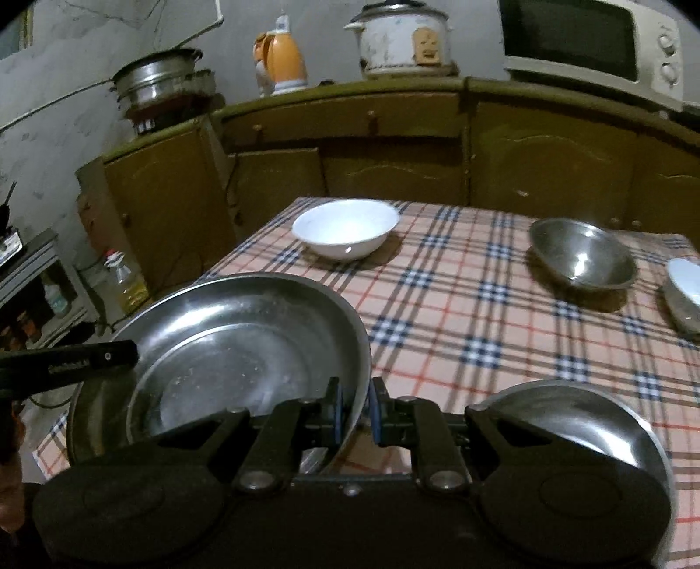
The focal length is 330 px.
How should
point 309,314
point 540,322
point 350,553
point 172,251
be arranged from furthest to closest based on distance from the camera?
1. point 172,251
2. point 540,322
3. point 309,314
4. point 350,553

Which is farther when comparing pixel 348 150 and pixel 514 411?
pixel 348 150

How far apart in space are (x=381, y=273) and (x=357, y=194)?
0.470 meters

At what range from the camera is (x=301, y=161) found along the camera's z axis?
823 mm

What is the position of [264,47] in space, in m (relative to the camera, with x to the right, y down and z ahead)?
(-0.257, -0.771, 0.714)

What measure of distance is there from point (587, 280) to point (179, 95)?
1.228m

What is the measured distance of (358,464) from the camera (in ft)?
0.779

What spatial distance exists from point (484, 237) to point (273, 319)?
381mm

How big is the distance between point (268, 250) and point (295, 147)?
46.3cm

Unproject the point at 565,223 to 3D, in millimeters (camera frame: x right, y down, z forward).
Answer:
(319, -125, 400)

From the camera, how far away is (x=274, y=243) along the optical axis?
53.1cm

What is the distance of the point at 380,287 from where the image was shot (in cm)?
41.0

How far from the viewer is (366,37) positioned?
2.171 feet

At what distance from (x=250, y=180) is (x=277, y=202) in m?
0.122

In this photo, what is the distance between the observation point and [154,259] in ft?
3.448

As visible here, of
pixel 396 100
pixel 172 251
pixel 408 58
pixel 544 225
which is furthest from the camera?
pixel 172 251

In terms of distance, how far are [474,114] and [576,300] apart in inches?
17.85

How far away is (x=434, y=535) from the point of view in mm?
42

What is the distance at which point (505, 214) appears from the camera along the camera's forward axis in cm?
53.7

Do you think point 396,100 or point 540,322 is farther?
point 396,100

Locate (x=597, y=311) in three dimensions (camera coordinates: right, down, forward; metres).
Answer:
(0.308, 0.005, 0.323)

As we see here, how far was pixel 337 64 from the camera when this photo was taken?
3.361 ft

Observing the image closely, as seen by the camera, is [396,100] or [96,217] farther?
[96,217]
